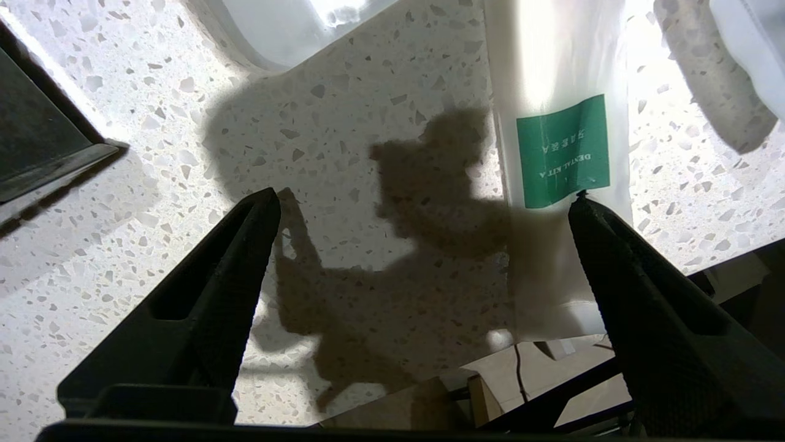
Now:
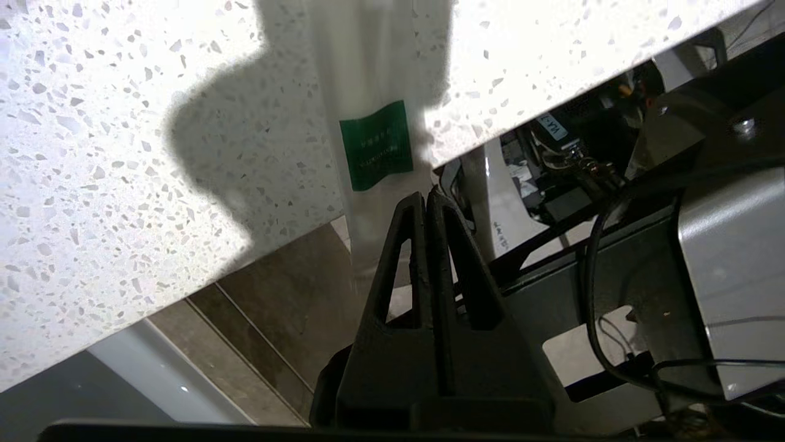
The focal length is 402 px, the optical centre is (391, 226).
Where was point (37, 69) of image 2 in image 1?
[106, 284]
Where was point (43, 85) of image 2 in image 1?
[111, 295]
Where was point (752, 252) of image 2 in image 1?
out of view
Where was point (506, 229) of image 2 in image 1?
hidden
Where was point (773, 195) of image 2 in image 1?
out of view
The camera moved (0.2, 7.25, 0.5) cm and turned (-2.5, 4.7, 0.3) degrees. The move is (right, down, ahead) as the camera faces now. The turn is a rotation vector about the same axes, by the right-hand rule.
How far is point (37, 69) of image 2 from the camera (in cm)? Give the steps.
Match in image 1: (106, 284)
Lens distortion: small
Corrected for the turn = (106, 284) rotated by (2.5, -4.7, -0.3) degrees = (55, 271)
Disparity in y = 271 - 69 = 202 px
Pixels from centre = 271 - 226 = 45 px
Depth = (focal length * move down - pixels from centre * move ahead) / disparity = (402 * 7.25 - 45 * 0.5) / 202 = (2914.5 - 22.5) / 202 = 2892 / 202 = 14.3 cm
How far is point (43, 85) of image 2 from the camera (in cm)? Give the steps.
Match in image 1: (111, 295)
Lens distortion: small
Corrected for the turn = (111, 295) rotated by (2.5, -4.7, -0.3) degrees = (61, 283)
Disparity in y = 283 - 85 = 198 px
Pixels from centre = 283 - 226 = 57 px
Depth = (focal length * move down - pixels from centre * move ahead) / disparity = (402 * 7.25 - 57 * 0.5) / 198 = (2914.5 - 28.5) / 198 = 2886 / 198 = 14.6 cm
